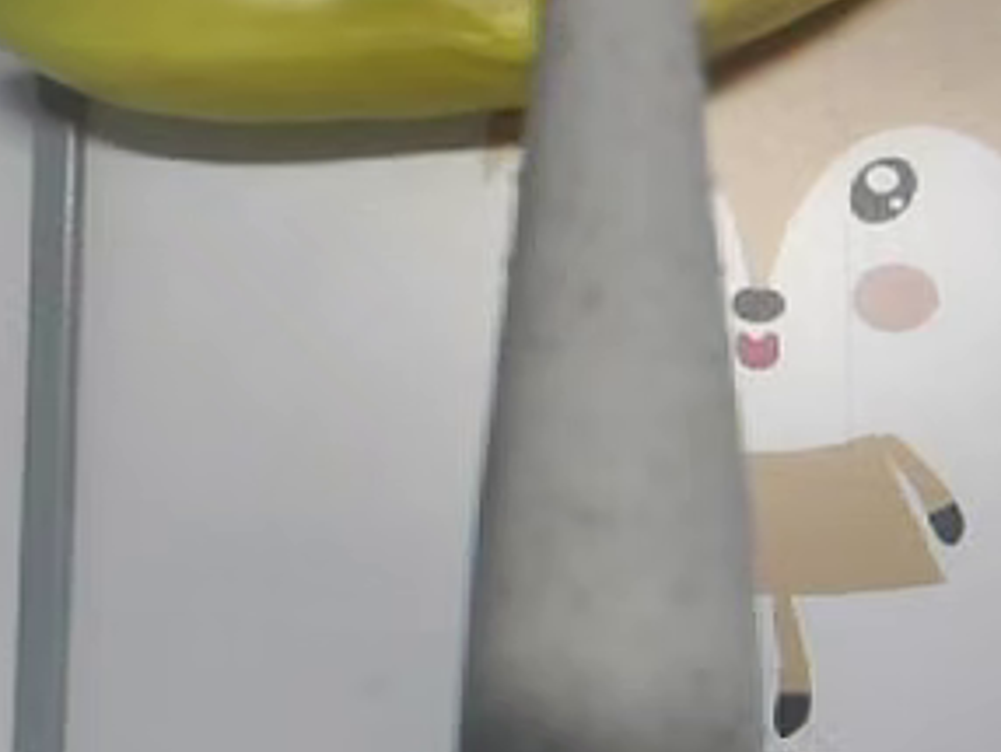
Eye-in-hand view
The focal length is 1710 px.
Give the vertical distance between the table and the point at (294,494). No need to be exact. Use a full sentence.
Measured up from the table, the point at (294,494) is at 0 millimetres.
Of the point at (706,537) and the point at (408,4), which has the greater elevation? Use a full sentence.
Of the point at (706,537) and the point at (408,4), the point at (706,537) is higher.
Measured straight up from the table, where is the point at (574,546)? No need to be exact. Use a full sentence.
Relative to the table, the height of the point at (574,546) is 175 millimetres.
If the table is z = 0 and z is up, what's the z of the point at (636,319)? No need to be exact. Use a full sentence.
Relative to the table, the height of the point at (636,319) is 168 millimetres.
